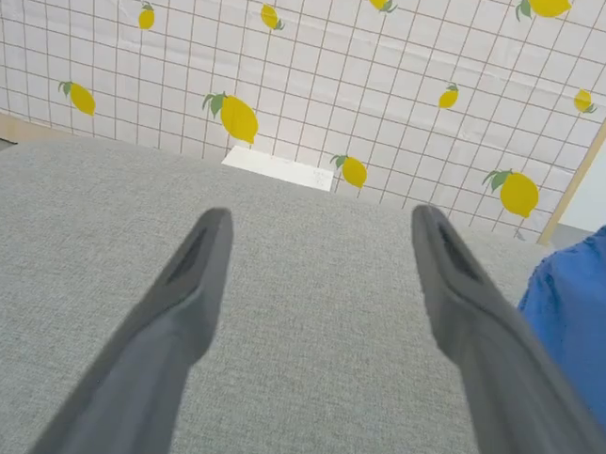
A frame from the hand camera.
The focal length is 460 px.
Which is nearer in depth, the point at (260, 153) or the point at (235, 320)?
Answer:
The point at (235, 320)
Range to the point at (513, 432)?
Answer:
About 65mm
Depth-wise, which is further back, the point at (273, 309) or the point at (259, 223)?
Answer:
The point at (259, 223)
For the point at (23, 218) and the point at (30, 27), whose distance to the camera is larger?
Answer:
The point at (30, 27)
